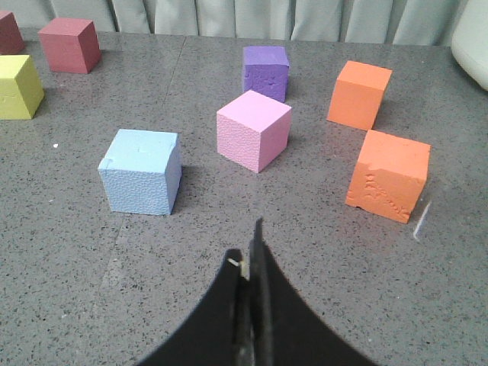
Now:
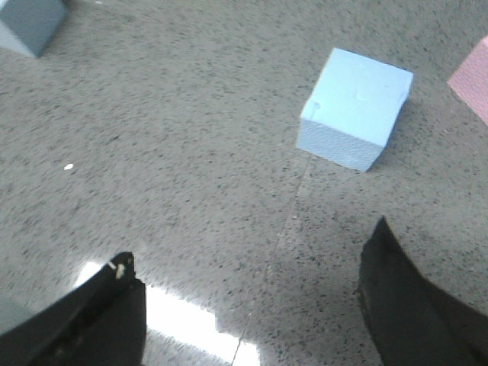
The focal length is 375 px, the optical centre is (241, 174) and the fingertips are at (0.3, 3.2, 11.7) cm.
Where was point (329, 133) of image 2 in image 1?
[125, 177]
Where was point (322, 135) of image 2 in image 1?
[121, 182]
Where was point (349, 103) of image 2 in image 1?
[135, 154]
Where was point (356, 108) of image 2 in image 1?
[140, 157]
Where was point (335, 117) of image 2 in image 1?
[125, 163]
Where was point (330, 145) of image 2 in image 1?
[131, 191]
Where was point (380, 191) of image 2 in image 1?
[184, 224]
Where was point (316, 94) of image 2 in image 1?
[108, 154]
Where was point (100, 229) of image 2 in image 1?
out of view
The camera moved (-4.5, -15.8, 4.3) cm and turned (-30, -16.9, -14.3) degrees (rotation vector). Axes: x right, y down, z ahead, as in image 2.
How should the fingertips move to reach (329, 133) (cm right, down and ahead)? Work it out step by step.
Same point in image 1: (125, 177)
Lens distortion: small
Corrected for the turn = (125, 177) rotated by (30, 16.9, 14.3) degrees = (262, -52)
Shift in y = -52 - 133 = -185 px
Pixels from centre = -52 - 174 = -226 px
Depth = (focal length × move down - pixels from centre × move ahead) / shift = (375 × (-15.8) - (-226) × 4.3) / (-185) = (-5925 - (-971.8)) / (-185) = -4953.2 / (-185) = 26.8 cm
Right of the camera = (x - centre x) × depth / focal length = (329 - 241) × 26.8 / 375 = 6.3 cm
Down from the camera = (y - centre y) × depth / focal length = (133 - 174) × 26.8 / 375 = -2.9 cm
Offset = (right, down, depth) - fingertips = (6.3, -2.9, 26.8) - (0.3, 3.2, 11.7) = (6.0, -6.1, 15.1) cm
Between the fingers? no
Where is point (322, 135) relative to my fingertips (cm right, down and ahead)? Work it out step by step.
Same point in image 1: (121, 182)
Lens distortion: small
Corrected for the turn = (121, 182) rotated by (30, 16.9, 14.3) degrees = (256, -47)
Shift in y = -47 - 135 = -182 px
Pixels from centre = -47 - 174 = -221 px
Depth = (focal length × move down - pixels from centre × move ahead) / shift = (375 × (-15.8) - (-221) × 4.3) / (-182) = (-5925 - (-950.3)) / (-182) = -4974.7 / (-182) = 27.3 cm
Right of the camera = (x - centre x) × depth / focal length = (322 - 241) × 27.3 / 375 = 5.9 cm
Down from the camera = (y - centre y) × depth / focal length = (135 - 174) × 27.3 / 375 = -2.8 cm
Offset = (right, down, depth) - fingertips = (5.9, -2.8, 27.3) - (0.3, 3.2, 11.7) = (5.6, -6.0, 15.6) cm
Between the fingers? no
